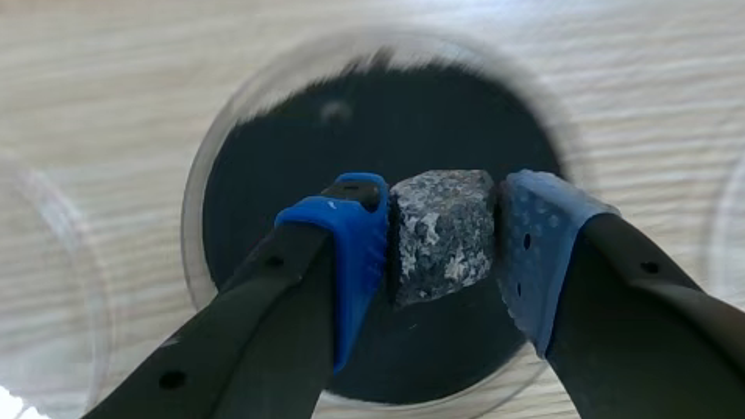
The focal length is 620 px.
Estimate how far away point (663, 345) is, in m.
0.092
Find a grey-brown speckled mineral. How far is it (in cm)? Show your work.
Pixel: (440, 207)
Edges: (441, 172), (441, 296)
Size in pixels = 296 - 172 = 124 px
Physical size ≈ 3.0 cm
Depth = focal length * physical size / size in pixels = 620 * 3.0 / 124 = 15.0 cm
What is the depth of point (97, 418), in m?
0.071
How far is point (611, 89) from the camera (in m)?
0.145
